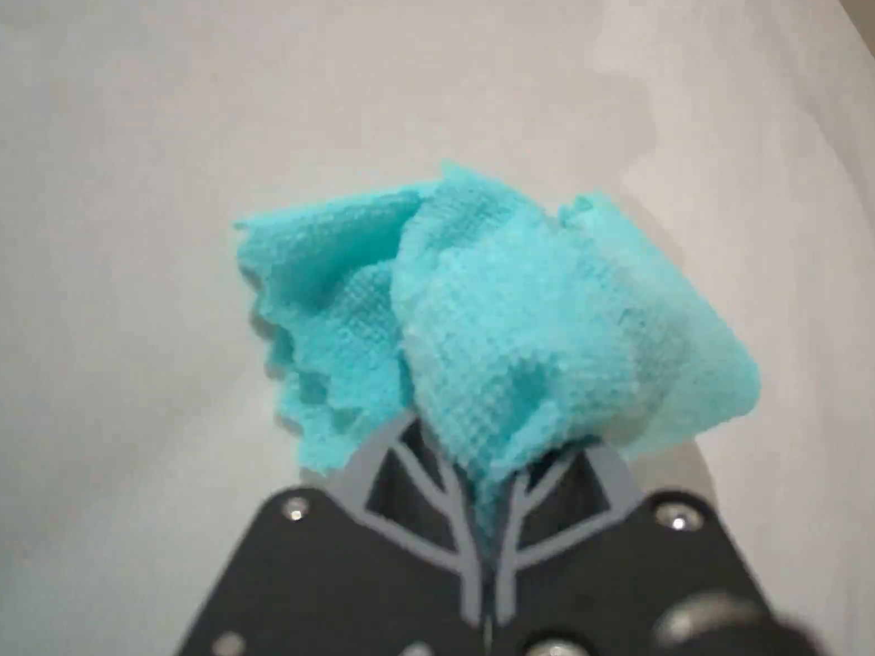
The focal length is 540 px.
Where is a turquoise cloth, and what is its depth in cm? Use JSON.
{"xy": [531, 330], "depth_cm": 8.7}
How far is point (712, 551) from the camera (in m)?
0.062
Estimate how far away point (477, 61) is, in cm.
18.9
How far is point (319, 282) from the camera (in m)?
0.116
